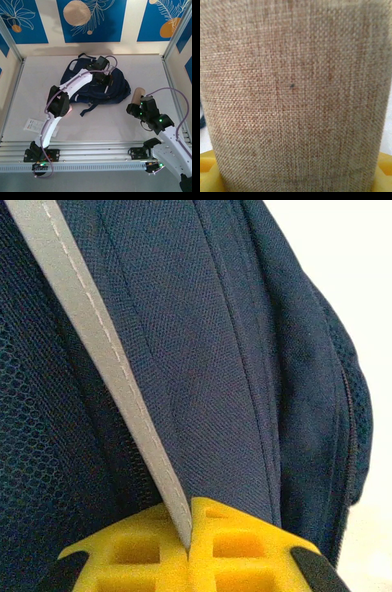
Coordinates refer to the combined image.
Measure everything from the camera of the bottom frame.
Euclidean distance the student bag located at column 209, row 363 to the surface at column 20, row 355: 5.6 cm
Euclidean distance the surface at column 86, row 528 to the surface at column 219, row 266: 9.4 cm
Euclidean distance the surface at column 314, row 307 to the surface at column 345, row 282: 15.1 cm
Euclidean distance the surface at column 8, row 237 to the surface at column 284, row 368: 10.2 cm
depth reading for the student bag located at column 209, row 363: 10.6 cm
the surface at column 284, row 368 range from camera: 13.0 cm
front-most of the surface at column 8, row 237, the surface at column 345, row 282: The surface at column 8, row 237
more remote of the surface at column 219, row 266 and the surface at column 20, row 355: The surface at column 219, row 266
